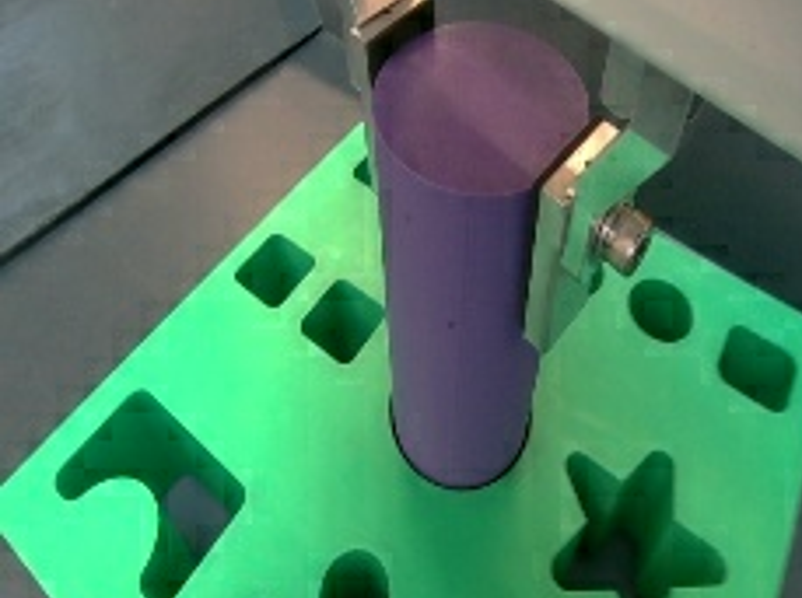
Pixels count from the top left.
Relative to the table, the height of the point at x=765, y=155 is 53 mm.
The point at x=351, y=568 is 41 mm above the table.
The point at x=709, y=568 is 41 mm above the table.
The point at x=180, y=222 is 0 mm above the table.
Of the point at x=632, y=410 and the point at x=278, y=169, the point at x=632, y=410 is higher.
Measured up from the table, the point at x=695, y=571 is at 36 mm.
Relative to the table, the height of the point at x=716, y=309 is 49 mm.
